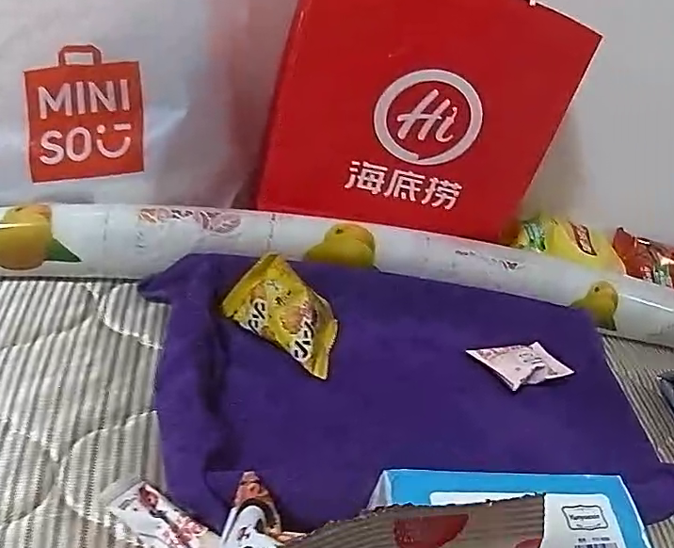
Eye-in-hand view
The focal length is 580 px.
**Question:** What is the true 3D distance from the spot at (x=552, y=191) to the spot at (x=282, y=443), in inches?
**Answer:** Around 17.9 inches.

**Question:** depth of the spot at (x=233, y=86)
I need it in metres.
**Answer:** Around 0.434 metres.

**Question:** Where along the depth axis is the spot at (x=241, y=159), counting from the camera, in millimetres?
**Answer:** Around 482 millimetres.

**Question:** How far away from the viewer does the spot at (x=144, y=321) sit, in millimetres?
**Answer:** Around 410 millimetres.

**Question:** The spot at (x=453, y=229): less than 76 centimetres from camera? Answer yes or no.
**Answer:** Yes.

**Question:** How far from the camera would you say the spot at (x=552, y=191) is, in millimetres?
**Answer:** Around 638 millimetres.

